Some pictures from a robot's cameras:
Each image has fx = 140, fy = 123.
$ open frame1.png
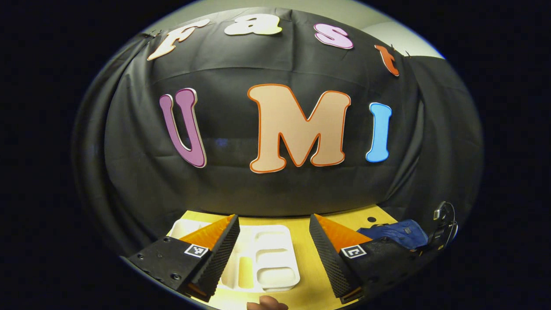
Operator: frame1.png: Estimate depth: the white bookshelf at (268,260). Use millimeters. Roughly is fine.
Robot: 283
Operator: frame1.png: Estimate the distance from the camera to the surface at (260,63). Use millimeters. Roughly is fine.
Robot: 322
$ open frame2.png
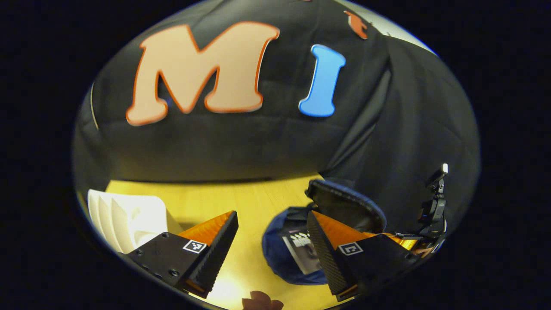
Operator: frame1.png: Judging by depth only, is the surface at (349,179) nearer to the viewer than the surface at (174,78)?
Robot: no
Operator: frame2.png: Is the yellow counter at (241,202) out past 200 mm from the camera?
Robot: yes
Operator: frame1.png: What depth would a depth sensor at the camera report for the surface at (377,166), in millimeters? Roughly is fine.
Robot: 479
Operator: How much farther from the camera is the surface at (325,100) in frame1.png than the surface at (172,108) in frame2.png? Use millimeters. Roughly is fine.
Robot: 134
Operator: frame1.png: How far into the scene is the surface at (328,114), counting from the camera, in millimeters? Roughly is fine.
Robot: 379
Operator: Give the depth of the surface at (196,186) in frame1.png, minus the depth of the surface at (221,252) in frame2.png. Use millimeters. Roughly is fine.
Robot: 379
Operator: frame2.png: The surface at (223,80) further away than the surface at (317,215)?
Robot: yes
